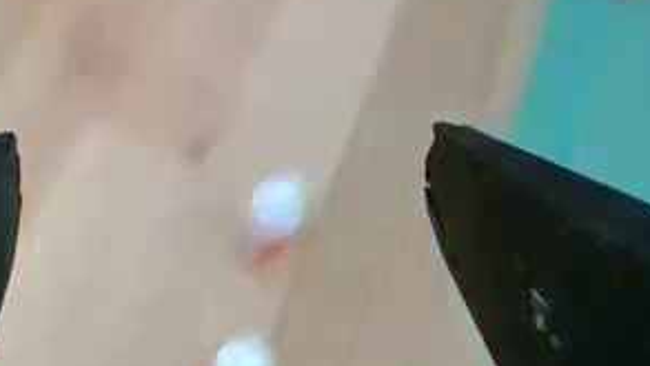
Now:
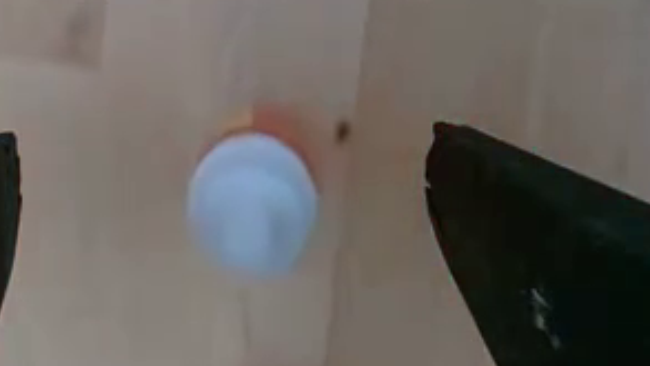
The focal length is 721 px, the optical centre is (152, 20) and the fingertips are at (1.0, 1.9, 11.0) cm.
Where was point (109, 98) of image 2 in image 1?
[203, 182]
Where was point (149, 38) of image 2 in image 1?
[231, 161]
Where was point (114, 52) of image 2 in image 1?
[211, 162]
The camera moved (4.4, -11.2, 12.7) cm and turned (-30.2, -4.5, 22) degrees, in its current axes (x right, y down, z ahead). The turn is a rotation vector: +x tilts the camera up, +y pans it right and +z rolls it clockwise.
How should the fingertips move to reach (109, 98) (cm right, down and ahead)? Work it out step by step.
Same point in image 1: (203, 182)
Lens distortion: small
Without the rotation = (203, 182) rotated by (30.2, 4.5, -22) degrees = (247, -243)
Parallax in y = -243 - 98 = -341 px
Pixels from centre = -243 - 20 = -263 px
Depth = (focal length * move down - pixels from centre * move ahead) / parallax = (721 * (-11.2) - (-263) * 12.7) / (-341) = (-8075.2 - (-3340.1)) / (-341) = -4735.1 / (-341) = 13.9 cm
Right of the camera = (x - centre x) * depth / focal length = (109 - 152) * 13.9 / 721 = -0.8 cm
Down from the camera = (y - centre y) * depth / focal length = (98 - 20) * 13.9 / 721 = 1.5 cm
Offset = (right, down, depth) - fingertips = (-0.8, 1.5, 13.9) - (1.0, 1.9, 11.0) = (-1.8, -0.4, 2.9) cm
Is that point where the fingertips would close? no
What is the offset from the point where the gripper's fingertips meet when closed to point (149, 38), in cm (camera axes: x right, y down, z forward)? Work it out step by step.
Same point in image 1: (231, 161)
Lens distortion: small
Without the rotation = (231, 161) rotated by (30.2, 4.5, -22) degrees = (268, -277)
Parallax in y = -277 - 38 = -315 px
Pixels from centre = -277 - 20 = -297 px
Depth = (focal length * move down - pixels from centre * move ahead) / parallax = (721 * (-11.2) - (-297) * 12.7) / (-315) = (-8075.2 - (-3771.9)) / (-315) = -4303.3 / (-315) = 13.7 cm
Right of the camera = (x - centre x) * depth / focal length = (149 - 152) * 13.7 / 721 = -0.1 cm
Down from the camera = (y - centre y) * depth / focal length = (38 - 20) * 13.7 / 721 = 0.3 cm
Offset = (right, down, depth) - fingertips = (-0.1, 0.3, 13.7) - (1.0, 1.9, 11.0) = (-1.1, -1.6, 2.7) cm
Is that point where the fingertips would close? no
